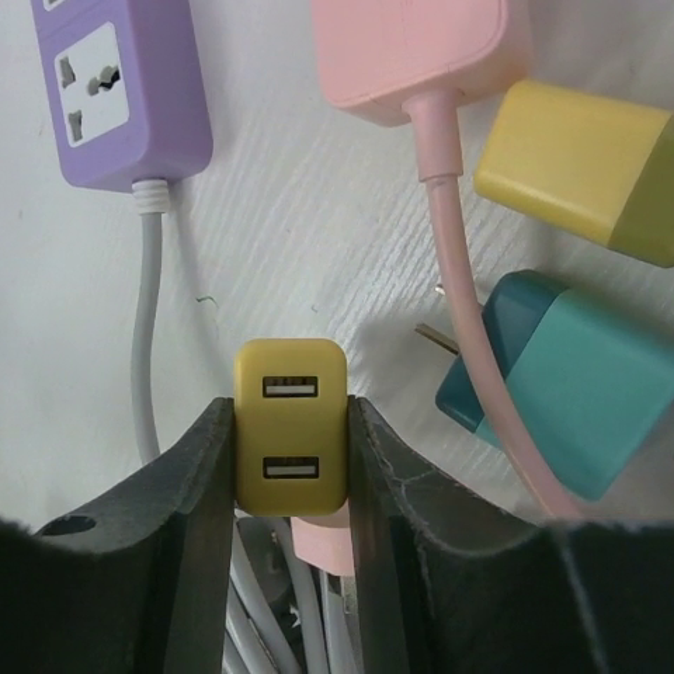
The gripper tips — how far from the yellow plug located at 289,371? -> Roughly 1.6 centimeters.
